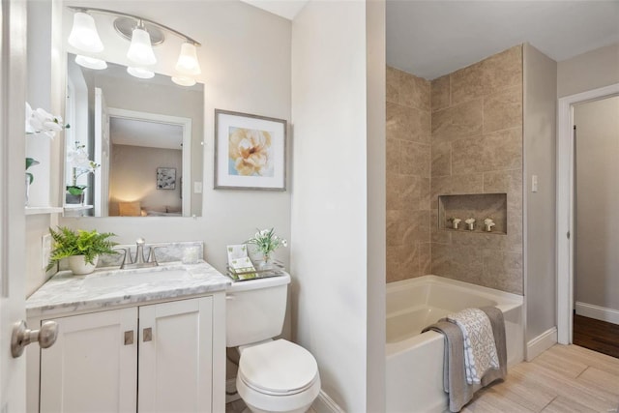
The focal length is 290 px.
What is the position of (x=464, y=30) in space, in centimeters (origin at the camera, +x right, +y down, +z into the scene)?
(115, -130, 218)

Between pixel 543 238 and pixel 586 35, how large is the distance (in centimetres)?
160

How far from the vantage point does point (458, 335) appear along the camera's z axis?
1.77 metres

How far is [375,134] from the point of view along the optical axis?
143cm

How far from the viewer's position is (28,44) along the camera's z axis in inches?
49.3

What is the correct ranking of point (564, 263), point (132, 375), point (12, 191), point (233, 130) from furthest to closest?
point (564, 263), point (233, 130), point (132, 375), point (12, 191)

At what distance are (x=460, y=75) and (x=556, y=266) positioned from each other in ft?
6.32

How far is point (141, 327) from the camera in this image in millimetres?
1162

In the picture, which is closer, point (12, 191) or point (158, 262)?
point (12, 191)

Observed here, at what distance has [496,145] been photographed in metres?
2.49

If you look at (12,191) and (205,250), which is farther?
(205,250)

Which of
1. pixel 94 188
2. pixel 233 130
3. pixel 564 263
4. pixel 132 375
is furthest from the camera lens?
pixel 564 263

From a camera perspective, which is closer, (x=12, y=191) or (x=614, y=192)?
(x=12, y=191)

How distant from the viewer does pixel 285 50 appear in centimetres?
210

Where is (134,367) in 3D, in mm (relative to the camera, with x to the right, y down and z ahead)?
(-689, 634, 1160)

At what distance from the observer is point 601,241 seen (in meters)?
3.10

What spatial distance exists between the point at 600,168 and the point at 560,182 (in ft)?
3.40

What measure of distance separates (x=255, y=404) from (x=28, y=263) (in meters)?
1.06

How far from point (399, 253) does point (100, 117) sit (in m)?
2.53

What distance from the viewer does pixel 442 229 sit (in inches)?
117

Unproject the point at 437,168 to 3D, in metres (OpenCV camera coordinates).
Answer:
(1.29, -0.38, 2.97)

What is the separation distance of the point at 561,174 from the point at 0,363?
3.47 m

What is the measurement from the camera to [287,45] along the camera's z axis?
2.11 metres
